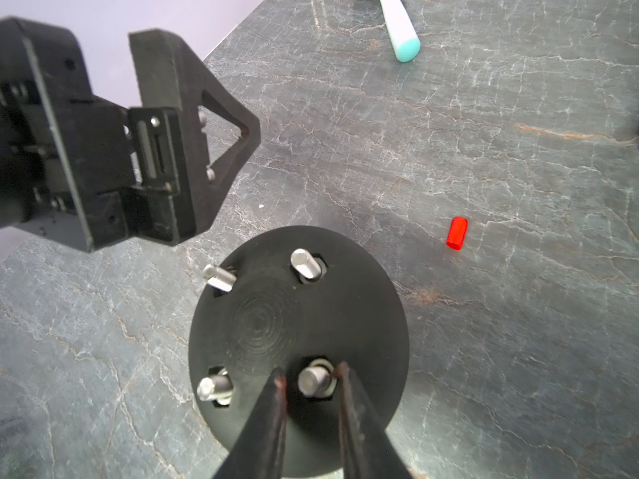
<question>Need depth of pixel (594, 137) from the camera. Measure in millimetres.</question>
<answer>219 mm</answer>
<question>Please tell me the depth of pixel (351, 145) as seen from the camera. Measure in millimetres.</question>
<answer>267 mm</answer>
<question>How far into the scene is pixel (92, 222), counting from the camera (millimetres)?</question>
<answer>89 mm</answer>
<question>depth of pixel (622, 24)
Measure in millimetres.</question>
<answer>250 mm</answer>
<question>Judge whether pixel (7, 376) lies more than 200 mm away from the camera.</question>
<answer>Yes</answer>
<question>Estimate the distance that separates pixel (351, 145) and pixel (7, 376). Measure in millimetres.</question>
<answer>405 mm</answer>
<question>For this image, is pixel (180, 237) less than 200 mm away from the camera?</question>
<answer>Yes</answer>
<question>From pixel (180, 237), how far is pixel (594, 137) (millimetres)?</question>
<answer>305 mm</answer>
